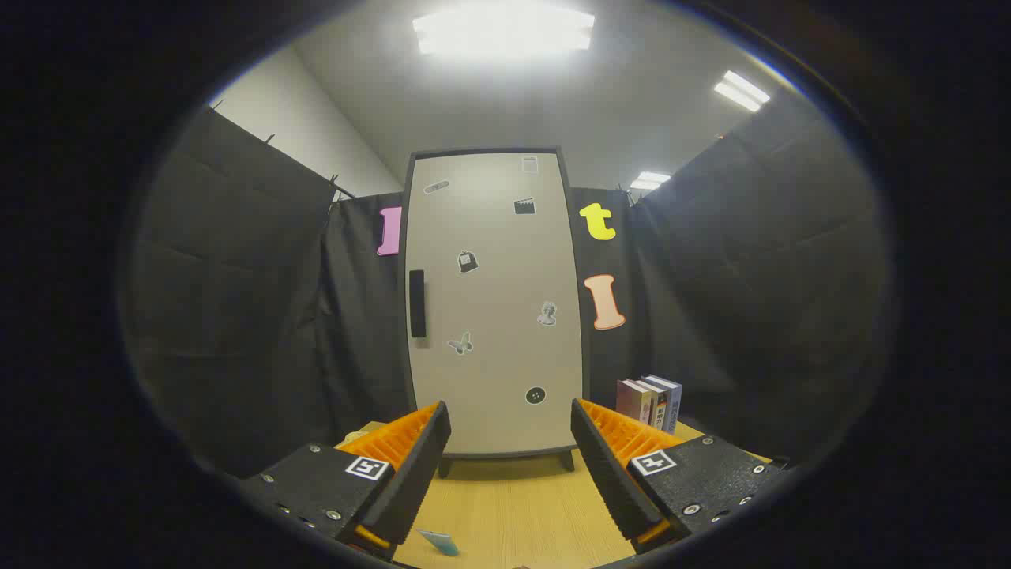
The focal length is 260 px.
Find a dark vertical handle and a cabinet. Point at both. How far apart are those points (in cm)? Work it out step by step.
Dark vertical handle: at (417, 303), depth ≈ 48.7 cm
Cabinet: at (492, 301), depth ≈ 51.2 cm
Difference across the image ≈ 14.8 cm
Depth difference = 51.2 − 48.7 = 2.5 cm
Distance = √(difference across the image² + depth difference²) = √(14.8² + 2.5²) = 15.0 cm
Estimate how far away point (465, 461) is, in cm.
56.6
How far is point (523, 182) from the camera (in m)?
0.54
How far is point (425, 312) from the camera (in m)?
0.49
